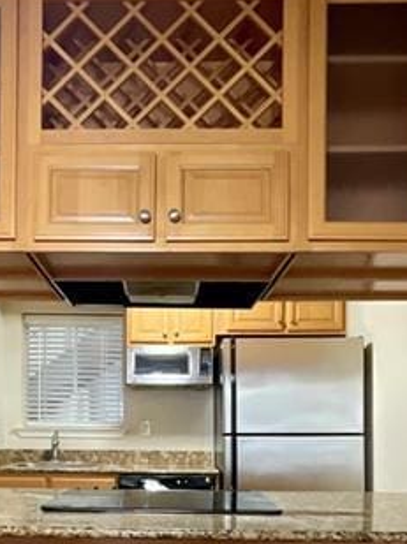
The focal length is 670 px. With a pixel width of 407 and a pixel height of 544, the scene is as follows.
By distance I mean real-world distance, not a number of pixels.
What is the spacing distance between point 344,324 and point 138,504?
261 centimetres

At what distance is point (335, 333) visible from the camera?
14.3 ft

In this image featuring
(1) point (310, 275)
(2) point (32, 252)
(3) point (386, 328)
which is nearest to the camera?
(2) point (32, 252)

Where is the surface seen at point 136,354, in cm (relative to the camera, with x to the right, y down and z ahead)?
(-46, 58, 454)

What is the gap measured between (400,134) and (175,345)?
2.74 m

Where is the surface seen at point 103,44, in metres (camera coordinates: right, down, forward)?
(-0.28, -0.59, 1.98)

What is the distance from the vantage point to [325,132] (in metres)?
1.96

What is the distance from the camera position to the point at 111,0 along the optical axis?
2010mm

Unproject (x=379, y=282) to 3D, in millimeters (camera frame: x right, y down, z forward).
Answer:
(590, 55, 2363)

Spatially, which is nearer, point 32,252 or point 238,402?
point 32,252

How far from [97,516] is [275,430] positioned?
2.19m

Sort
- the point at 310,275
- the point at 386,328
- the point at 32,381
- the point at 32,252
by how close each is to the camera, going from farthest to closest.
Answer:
the point at 32,381 → the point at 386,328 → the point at 310,275 → the point at 32,252

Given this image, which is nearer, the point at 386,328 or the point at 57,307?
the point at 386,328

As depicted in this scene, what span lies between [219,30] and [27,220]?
746mm

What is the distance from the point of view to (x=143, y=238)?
73.5 inches

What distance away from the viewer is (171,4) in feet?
6.67

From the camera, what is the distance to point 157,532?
1.54 meters

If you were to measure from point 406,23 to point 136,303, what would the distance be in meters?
1.17

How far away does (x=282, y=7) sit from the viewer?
2.01 m

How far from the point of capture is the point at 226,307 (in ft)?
8.54

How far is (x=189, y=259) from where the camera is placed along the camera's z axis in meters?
2.07

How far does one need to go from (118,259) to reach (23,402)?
3161 mm

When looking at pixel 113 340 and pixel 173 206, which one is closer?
pixel 173 206
